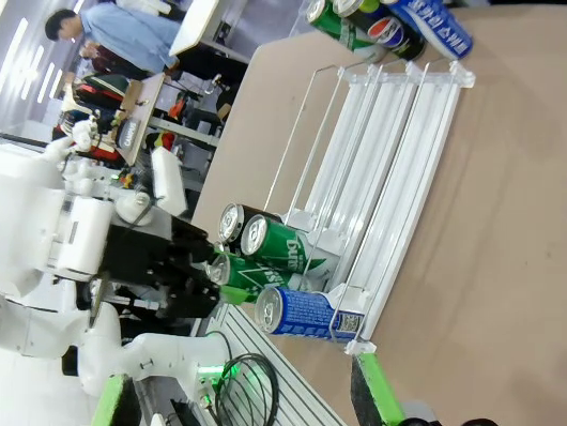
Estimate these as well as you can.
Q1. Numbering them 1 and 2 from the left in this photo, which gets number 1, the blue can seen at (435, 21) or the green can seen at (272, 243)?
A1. the green can

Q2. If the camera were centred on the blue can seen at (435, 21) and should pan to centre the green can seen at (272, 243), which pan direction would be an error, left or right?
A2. right

